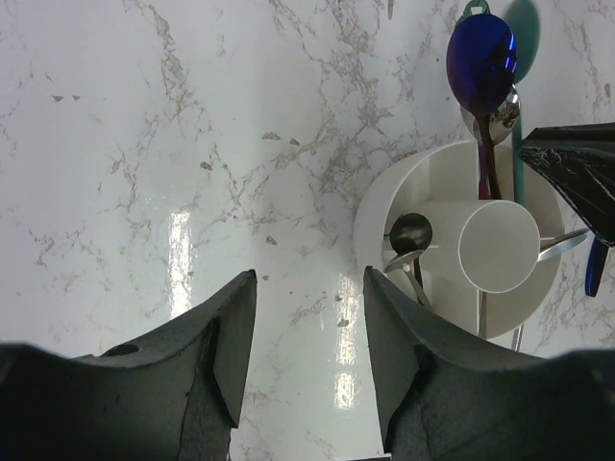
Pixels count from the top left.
If we only count the gripper's forward direction, how far is the silver utensil near 402,261 from the fingertips? Use centimetres. Roughly is fine. Number only. Answer: 7
pointing line of jaws within 5 cm of the silver utensil near 402,261 Answer: Nope
